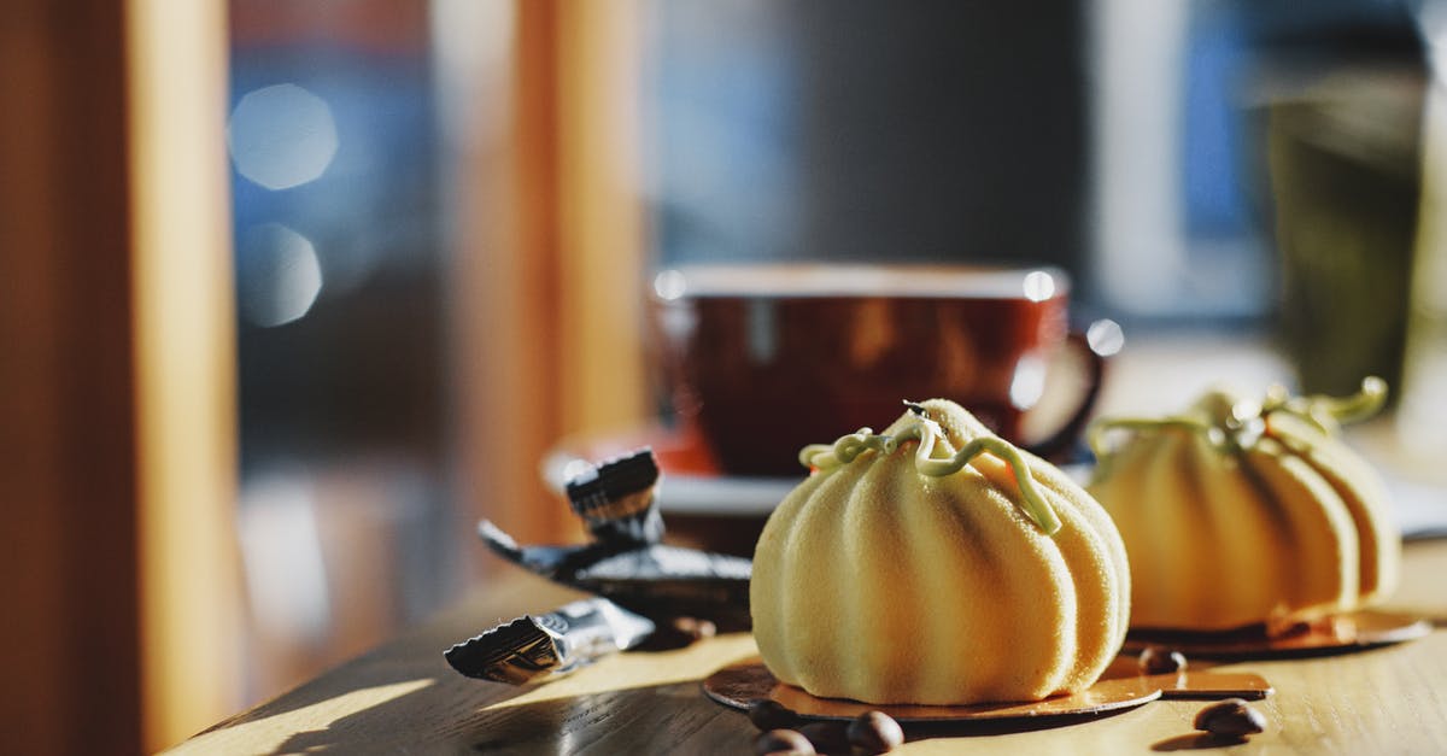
### Between the coffee cup handle near (x=1087, y=400) and the brown ceramic coffee cup near (x=851, y=352), what's the distance?
around 69 millimetres

### Estimate how far the torn foil sugar packet near (x=634, y=551) lies from the second yellow mousse cake near (x=938, y=570) in the physical scene.
around 118 millimetres

### Could you estimate how far the point at (x=1142, y=444) is from the camera?
around 514 millimetres

### Report the depth value at the brown ceramic coffee cup near (x=851, y=352).
around 644 millimetres

### I'm trying to figure out if the second yellow mousse cake near (x=938, y=570) or the coffee cup handle near (x=1087, y=400) is closer to the camera. Which?
the second yellow mousse cake

